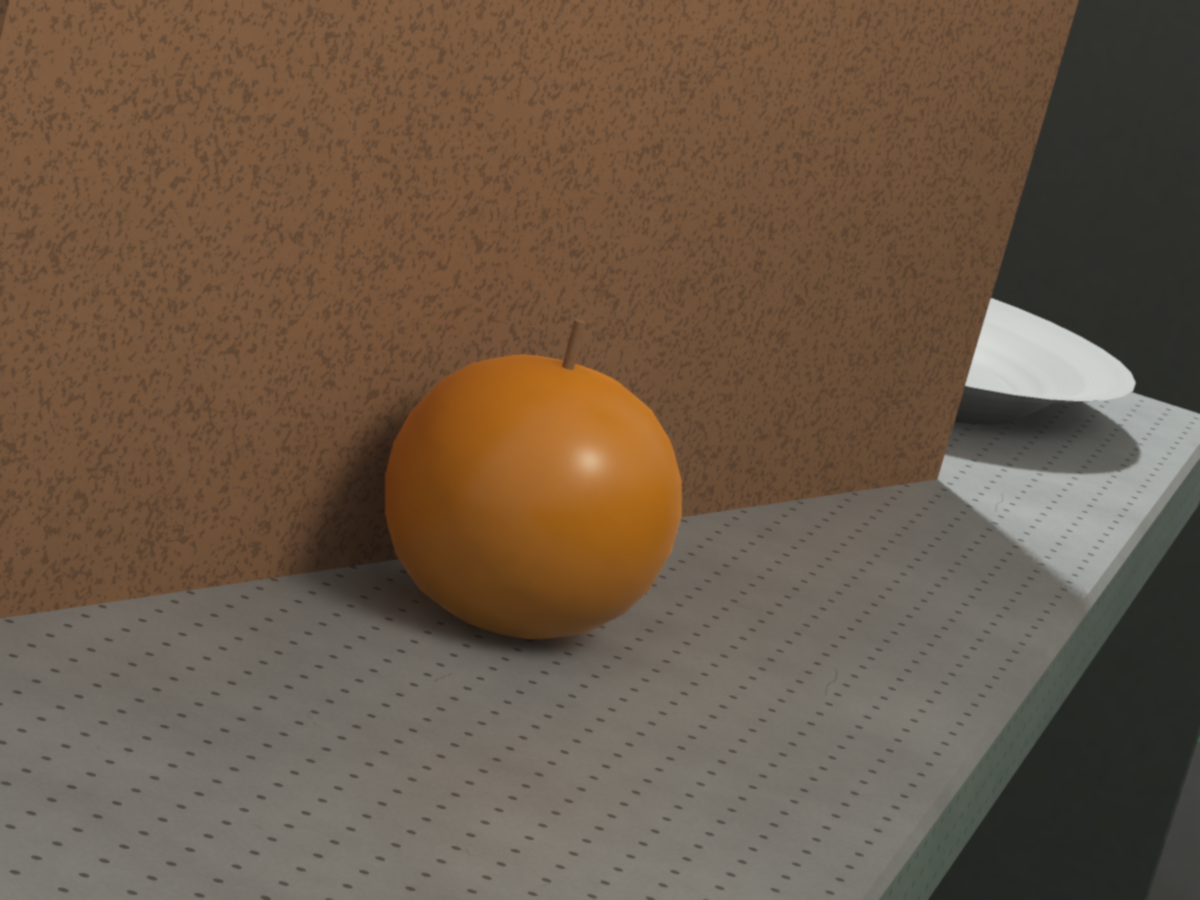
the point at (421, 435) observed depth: 824 millimeters
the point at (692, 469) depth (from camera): 962 millimeters
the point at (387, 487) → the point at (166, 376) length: 67 millimeters
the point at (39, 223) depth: 737 millimeters
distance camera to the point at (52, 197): 737 millimeters
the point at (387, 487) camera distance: 832 millimeters
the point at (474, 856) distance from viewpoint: 713 millimeters
